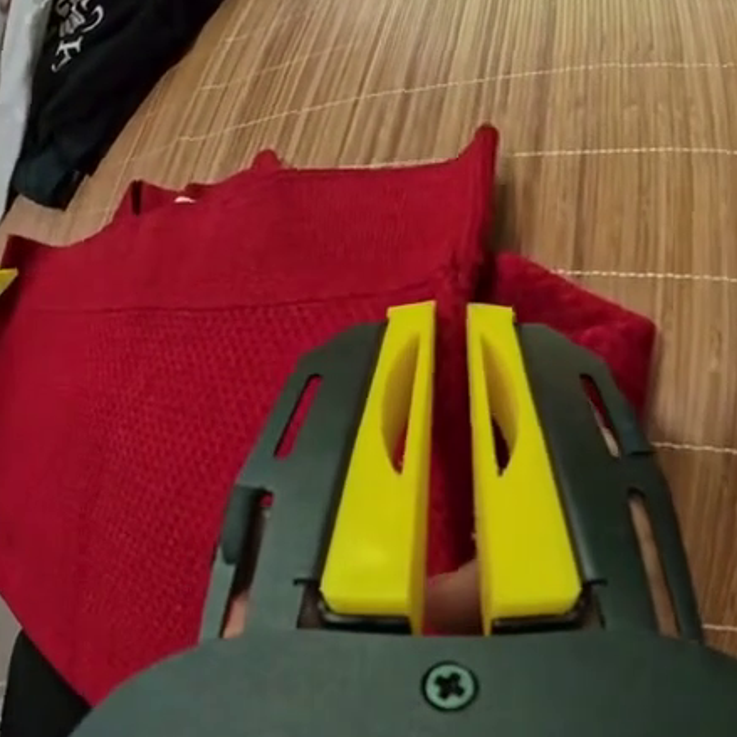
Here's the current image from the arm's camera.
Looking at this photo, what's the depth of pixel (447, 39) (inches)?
10.1 in

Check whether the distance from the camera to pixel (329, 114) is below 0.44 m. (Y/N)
Y

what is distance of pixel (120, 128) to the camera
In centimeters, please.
49.0 cm

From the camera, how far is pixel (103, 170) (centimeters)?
49.1 cm

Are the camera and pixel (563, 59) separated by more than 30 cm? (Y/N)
N

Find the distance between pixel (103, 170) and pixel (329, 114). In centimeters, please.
35.6 cm

